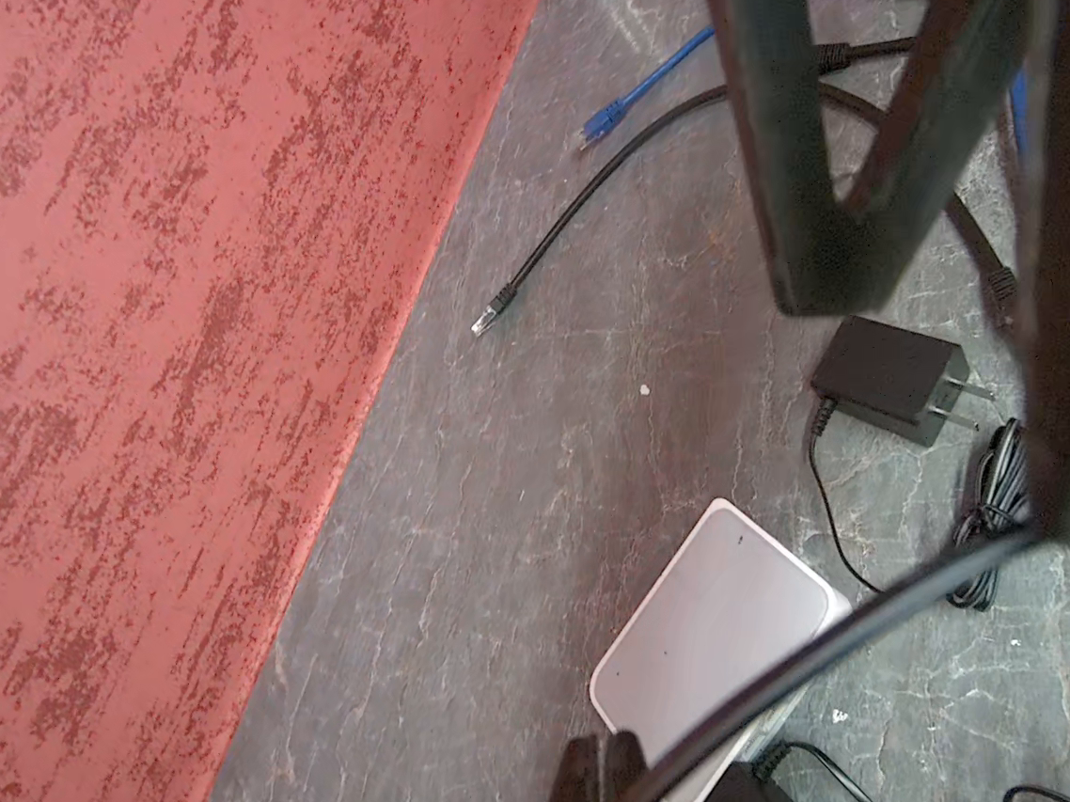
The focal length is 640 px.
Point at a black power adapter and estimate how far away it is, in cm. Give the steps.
Pixel: (892, 375)
Opposite edges: (879, 426), (918, 333)
Apparent span = √((918 − 879)² + (426 − 333)²) = 101 px
True span ≈ 3.8 cm
Distance from the camera = focal length × true span ÷ apparent span = 640 × 3.8 ÷ 101 = 24.1 cm
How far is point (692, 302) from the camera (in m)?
0.37
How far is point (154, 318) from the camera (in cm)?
44.3
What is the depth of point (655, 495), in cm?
33.1
